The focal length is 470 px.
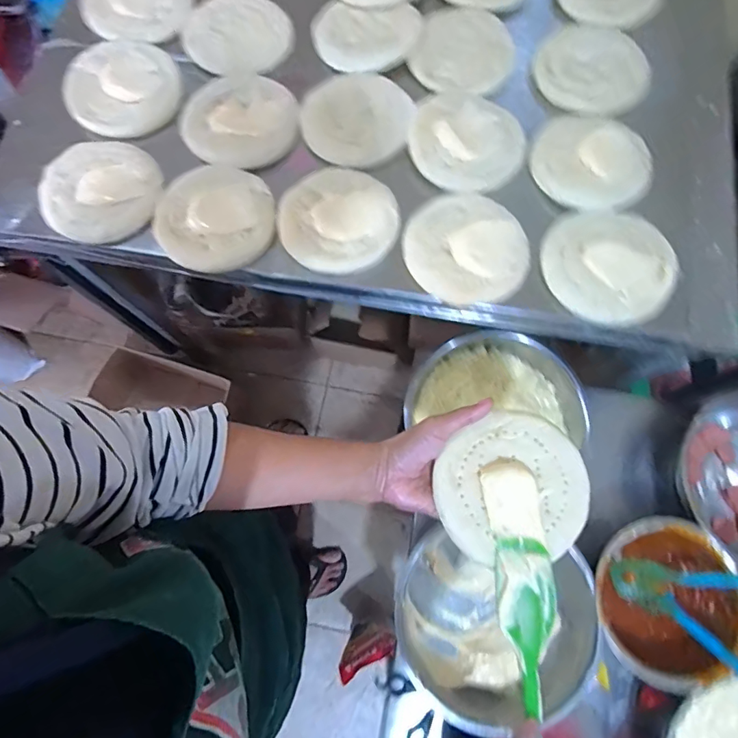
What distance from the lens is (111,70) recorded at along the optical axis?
0.62 m

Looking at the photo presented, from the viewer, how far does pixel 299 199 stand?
58.4 cm

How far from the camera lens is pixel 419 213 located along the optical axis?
0.58 m

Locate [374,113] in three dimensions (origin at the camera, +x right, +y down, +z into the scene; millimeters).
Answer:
(8, -341, 631)

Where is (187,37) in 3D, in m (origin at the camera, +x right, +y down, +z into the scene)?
(-0.257, -0.468, 0.667)

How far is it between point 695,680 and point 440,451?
1.609ft

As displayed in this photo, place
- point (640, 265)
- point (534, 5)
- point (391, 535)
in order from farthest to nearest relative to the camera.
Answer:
1. point (391, 535)
2. point (534, 5)
3. point (640, 265)

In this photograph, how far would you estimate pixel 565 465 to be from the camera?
1.468 ft

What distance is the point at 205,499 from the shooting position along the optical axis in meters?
0.37

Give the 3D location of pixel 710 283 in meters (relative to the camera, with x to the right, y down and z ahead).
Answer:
(0.436, -0.110, 0.603)

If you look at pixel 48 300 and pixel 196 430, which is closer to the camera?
pixel 196 430

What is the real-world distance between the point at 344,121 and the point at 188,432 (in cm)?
47.3

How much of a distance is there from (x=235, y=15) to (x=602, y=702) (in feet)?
3.58

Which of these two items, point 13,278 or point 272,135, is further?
point 13,278

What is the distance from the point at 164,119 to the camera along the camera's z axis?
63.8 cm

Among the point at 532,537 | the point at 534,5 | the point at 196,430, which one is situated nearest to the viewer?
the point at 196,430

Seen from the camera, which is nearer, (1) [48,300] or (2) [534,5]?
(2) [534,5]

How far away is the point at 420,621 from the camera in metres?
0.67

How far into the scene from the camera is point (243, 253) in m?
0.57

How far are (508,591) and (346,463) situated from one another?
180 mm

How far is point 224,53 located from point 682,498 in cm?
92.6

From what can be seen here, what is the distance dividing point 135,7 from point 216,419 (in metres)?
0.65

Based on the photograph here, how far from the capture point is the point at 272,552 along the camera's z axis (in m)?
0.68
